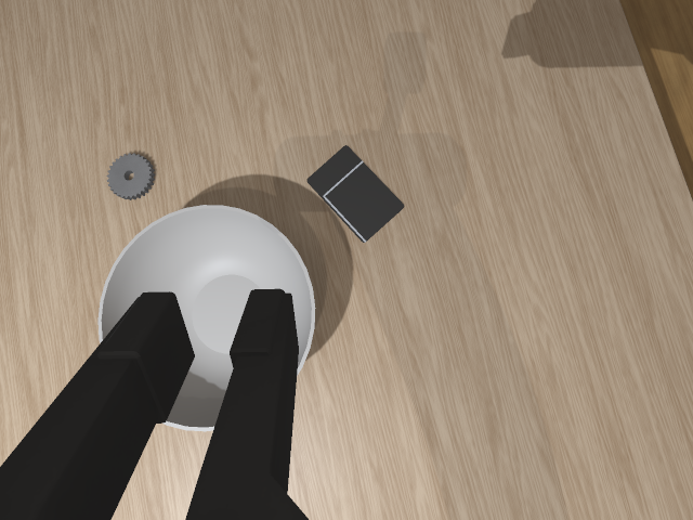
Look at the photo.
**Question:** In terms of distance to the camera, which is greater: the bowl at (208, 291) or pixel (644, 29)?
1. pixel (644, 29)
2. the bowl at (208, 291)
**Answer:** 1

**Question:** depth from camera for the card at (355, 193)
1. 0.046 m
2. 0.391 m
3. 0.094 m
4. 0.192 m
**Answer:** 2

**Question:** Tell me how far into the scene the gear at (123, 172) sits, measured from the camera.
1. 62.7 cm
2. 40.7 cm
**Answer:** 2

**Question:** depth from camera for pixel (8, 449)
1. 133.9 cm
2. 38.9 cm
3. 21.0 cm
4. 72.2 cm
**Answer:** 2

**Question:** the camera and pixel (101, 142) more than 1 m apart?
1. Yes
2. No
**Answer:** 2

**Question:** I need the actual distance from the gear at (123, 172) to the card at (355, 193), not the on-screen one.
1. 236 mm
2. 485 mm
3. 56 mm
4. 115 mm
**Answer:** 1

